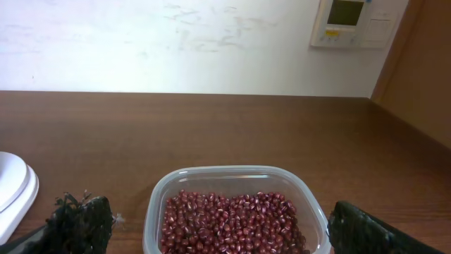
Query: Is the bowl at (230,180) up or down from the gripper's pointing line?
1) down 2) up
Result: 1
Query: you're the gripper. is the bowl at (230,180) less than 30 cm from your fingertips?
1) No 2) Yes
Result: 2
